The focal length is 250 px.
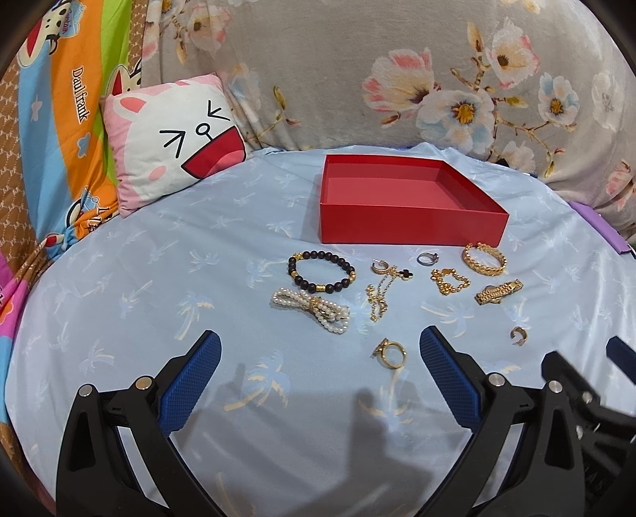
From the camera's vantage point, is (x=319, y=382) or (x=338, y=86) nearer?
(x=319, y=382)

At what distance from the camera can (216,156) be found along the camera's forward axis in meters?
0.51

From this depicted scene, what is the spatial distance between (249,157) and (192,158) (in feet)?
0.55

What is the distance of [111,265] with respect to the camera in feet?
0.84

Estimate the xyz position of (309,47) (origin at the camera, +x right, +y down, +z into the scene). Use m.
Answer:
(-0.022, -0.504, 0.425)

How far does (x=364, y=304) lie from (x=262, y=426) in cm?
12.8

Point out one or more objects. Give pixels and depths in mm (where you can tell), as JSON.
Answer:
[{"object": "gold chain", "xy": [380, 296]}, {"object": "black bead bracelet", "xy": [321, 271]}, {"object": "gold ring", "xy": [392, 355]}, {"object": "hoop earring", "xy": [519, 336]}, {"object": "pearl bracelet", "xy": [312, 310]}, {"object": "pink cartoon pillow", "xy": [175, 135], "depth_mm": 423}]

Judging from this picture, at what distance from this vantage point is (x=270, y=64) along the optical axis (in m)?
0.47

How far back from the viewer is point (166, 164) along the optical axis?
42.3 centimetres

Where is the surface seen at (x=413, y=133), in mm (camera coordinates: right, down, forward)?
(250, -325, 546)

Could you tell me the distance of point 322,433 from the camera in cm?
11.8

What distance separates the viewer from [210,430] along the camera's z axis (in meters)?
0.12

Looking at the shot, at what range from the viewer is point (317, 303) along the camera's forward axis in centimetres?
19.1

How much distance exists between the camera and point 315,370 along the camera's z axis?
6.10 inches

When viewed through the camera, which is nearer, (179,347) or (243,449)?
(243,449)

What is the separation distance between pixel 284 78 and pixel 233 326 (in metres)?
0.60

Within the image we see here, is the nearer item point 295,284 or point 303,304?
point 303,304

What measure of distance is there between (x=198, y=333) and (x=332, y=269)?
139 mm
